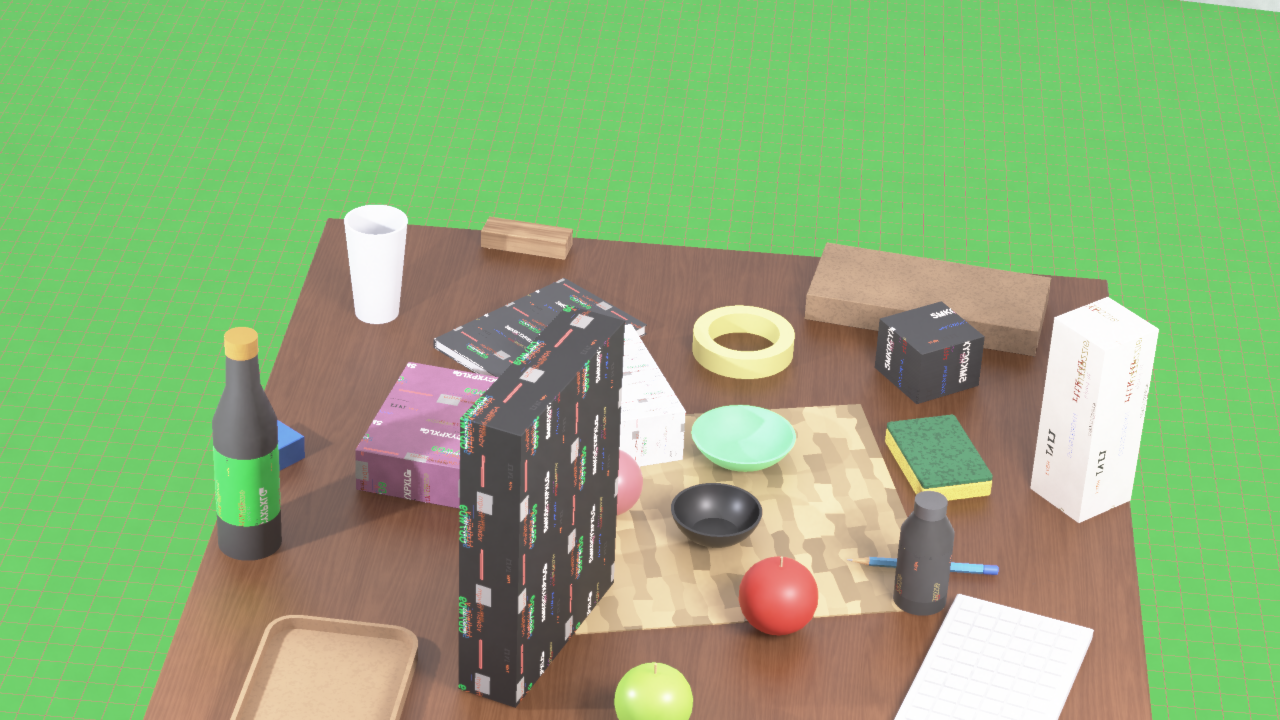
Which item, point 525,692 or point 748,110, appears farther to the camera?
point 748,110

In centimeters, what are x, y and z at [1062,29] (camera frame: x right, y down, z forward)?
(79.7, -62.3, 527.5)

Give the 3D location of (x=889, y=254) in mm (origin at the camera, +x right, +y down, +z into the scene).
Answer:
(275, -116, 3089)

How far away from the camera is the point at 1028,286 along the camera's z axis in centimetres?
304.3

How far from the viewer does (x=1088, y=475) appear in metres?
2.702

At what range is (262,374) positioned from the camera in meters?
4.172

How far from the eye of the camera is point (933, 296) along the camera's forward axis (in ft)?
9.898

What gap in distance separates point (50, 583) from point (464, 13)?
1834 mm

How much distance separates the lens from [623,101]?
4.957 metres

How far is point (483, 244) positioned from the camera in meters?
3.127

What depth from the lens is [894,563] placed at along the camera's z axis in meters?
2.650

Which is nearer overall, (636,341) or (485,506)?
(485,506)

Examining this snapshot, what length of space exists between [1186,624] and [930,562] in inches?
50.72

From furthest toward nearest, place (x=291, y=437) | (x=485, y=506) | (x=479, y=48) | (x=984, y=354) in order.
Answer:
(x=479, y=48) → (x=984, y=354) → (x=291, y=437) → (x=485, y=506)

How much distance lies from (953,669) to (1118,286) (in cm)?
207.9

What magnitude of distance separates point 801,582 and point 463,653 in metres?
0.315

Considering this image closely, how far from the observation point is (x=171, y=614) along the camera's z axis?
12.077 ft
